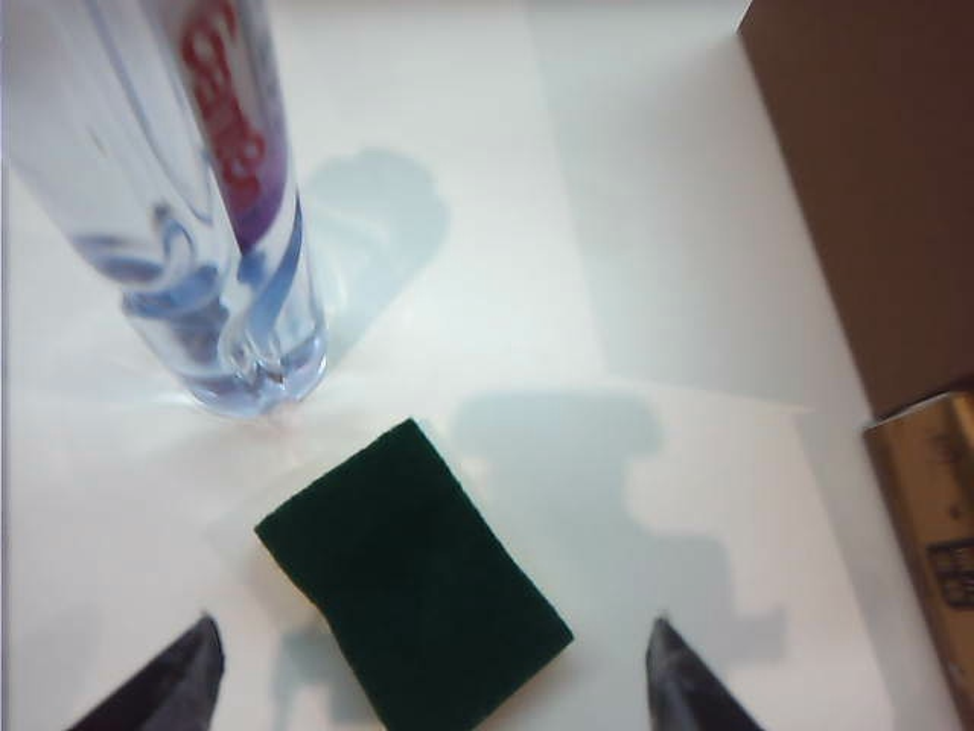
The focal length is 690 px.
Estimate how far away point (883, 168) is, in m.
0.300
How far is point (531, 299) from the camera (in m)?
0.322
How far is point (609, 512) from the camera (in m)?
0.293
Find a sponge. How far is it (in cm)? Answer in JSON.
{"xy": [414, 576], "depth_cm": 24.7}
